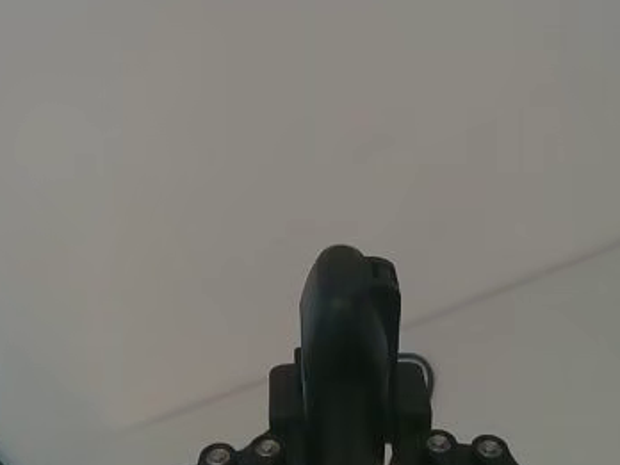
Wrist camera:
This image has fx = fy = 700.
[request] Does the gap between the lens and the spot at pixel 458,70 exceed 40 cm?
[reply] yes
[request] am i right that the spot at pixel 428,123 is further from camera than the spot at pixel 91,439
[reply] no
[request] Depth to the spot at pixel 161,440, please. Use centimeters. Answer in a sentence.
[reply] In this image, the depth of the spot at pixel 161,440 is roughly 73.8 cm.
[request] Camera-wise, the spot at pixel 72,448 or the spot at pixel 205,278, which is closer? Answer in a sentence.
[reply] Of the spot at pixel 72,448 and the spot at pixel 205,278, the camera is closer to the spot at pixel 205,278.
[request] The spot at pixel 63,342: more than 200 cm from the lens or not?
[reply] no
